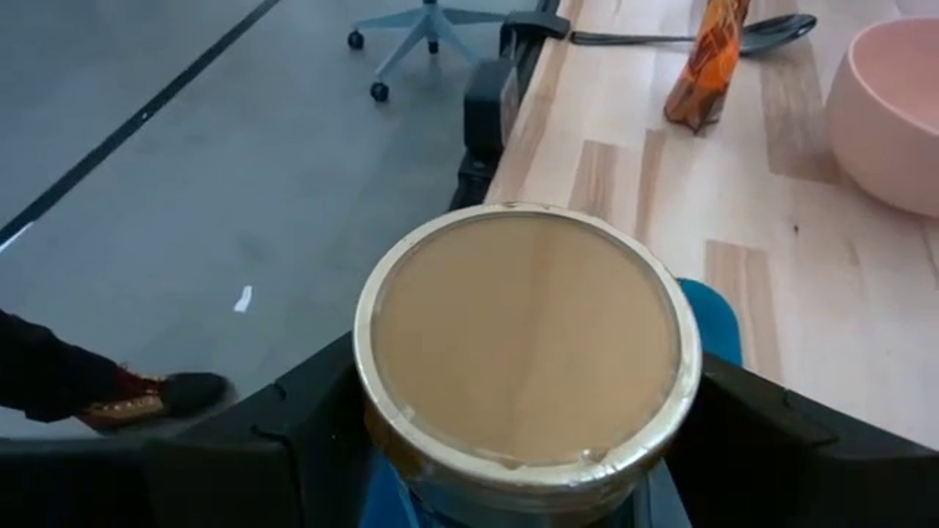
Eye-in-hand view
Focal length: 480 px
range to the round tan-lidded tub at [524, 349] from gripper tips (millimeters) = 28
